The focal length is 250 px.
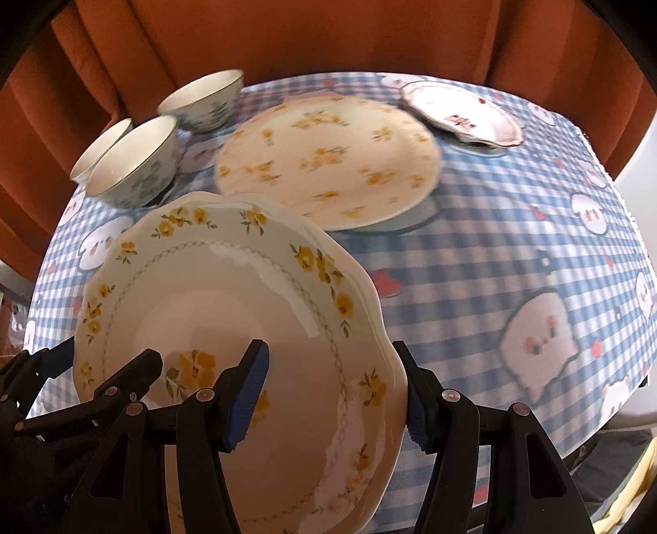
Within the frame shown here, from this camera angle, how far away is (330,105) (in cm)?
23.9

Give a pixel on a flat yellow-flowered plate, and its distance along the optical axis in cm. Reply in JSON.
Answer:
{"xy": [329, 159], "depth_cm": 22.7}

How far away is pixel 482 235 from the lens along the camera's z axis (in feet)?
0.63

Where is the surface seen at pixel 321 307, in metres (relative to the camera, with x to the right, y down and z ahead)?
(-0.002, 0.012, 0.115)

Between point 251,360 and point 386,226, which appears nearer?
point 251,360

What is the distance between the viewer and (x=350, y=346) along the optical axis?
0.10 m

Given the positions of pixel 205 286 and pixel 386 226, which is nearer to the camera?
pixel 205 286

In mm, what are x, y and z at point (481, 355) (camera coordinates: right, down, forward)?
(112, 54, 152)

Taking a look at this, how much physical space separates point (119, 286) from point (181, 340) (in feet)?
0.20

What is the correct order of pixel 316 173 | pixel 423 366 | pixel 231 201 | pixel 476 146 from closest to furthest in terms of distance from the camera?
pixel 231 201
pixel 423 366
pixel 316 173
pixel 476 146

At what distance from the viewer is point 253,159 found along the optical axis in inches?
8.39

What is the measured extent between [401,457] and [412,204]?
17.3cm

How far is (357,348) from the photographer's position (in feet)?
0.33

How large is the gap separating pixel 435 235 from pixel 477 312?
72mm

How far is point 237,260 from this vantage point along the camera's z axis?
0.14 m

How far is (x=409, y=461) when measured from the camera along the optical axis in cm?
12.8

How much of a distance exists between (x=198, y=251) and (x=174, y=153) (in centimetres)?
14.4

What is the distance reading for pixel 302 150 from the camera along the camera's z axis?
0.767 ft

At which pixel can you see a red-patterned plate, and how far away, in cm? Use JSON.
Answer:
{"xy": [464, 115], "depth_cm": 26.9}
